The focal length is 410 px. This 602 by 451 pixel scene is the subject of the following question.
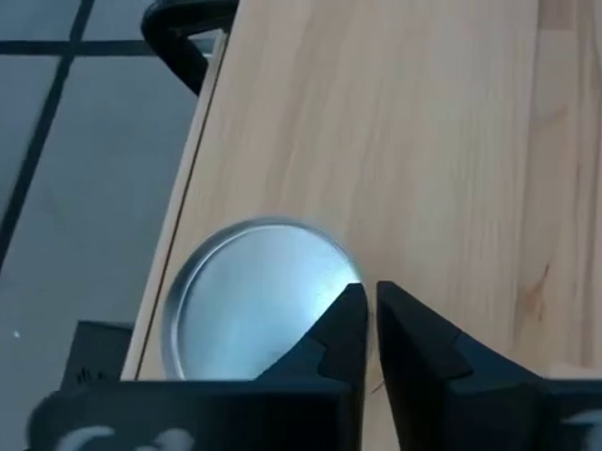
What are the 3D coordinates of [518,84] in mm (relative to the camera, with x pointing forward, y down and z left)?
(209, -76, -116)

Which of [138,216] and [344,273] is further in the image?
[138,216]

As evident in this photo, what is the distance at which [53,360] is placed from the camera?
4.291ft

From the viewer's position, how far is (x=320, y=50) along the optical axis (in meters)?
0.25

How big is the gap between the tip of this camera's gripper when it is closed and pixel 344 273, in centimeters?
1.8

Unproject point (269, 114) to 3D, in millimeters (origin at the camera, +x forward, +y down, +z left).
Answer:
(254, -69, 19)

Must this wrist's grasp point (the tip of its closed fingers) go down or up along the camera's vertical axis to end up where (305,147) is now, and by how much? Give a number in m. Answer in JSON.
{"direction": "up", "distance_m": 0.066}

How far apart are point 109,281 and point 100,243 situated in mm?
136

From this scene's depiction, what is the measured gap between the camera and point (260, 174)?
0.806 ft

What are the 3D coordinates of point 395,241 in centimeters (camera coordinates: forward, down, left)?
(21.1, 0.8, -5.0)

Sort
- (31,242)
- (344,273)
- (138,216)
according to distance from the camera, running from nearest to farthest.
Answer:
(344,273)
(138,216)
(31,242)

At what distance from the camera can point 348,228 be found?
0.22m

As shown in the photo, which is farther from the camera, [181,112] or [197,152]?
[181,112]

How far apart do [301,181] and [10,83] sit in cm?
198.1

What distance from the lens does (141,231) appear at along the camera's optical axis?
132.6cm

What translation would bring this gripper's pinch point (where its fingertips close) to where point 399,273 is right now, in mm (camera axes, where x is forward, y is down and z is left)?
(98, 5, -32)

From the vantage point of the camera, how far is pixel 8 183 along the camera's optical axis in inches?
62.38

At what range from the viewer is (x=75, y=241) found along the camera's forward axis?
55.25 inches

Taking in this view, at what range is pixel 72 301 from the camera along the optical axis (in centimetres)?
134.3

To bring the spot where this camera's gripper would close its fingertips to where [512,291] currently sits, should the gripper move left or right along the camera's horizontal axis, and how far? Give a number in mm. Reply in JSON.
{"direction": "right", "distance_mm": 83}

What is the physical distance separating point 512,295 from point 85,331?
0.66m

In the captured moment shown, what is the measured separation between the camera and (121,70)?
1.55m

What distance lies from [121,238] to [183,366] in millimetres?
1322

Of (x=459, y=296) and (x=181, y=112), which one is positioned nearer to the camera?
(x=459, y=296)

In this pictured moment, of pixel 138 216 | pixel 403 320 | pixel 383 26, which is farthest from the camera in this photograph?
pixel 138 216

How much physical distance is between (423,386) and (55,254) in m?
1.59
